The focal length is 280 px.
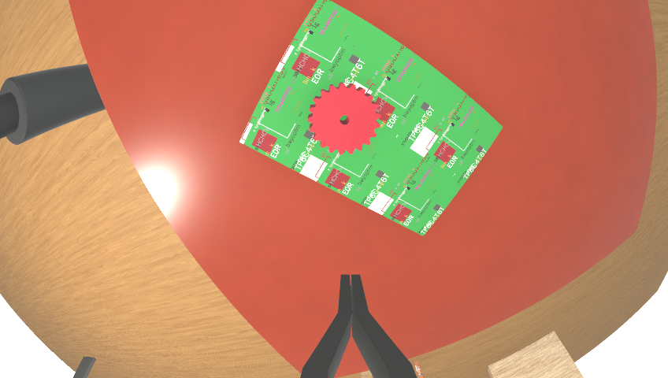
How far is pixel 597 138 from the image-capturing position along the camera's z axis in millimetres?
246

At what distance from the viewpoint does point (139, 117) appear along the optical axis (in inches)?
8.43

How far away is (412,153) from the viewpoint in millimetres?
231

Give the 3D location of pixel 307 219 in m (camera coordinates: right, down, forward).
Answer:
(-0.026, 0.030, 0.269)

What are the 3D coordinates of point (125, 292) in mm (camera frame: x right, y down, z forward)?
(-1246, 620, 1257)

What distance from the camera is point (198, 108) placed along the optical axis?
217 millimetres

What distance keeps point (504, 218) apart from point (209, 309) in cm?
147.4

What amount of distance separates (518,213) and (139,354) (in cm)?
257.8

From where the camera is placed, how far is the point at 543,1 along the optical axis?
7.07 inches

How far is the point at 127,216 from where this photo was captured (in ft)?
3.420

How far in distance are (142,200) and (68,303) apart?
1.569 meters

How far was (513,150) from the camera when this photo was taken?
0.249 metres

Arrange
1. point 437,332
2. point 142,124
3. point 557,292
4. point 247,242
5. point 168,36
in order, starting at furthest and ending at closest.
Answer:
point 557,292 → point 437,332 → point 247,242 → point 142,124 → point 168,36

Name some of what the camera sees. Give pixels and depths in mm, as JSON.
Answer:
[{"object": "gear", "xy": [348, 128], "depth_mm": 203}, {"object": "book", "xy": [412, 120], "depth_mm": 219}]

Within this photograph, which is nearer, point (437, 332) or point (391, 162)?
point (391, 162)

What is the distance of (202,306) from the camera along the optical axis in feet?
4.251

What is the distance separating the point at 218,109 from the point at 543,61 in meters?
0.322

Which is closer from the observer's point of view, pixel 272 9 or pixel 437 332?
pixel 272 9
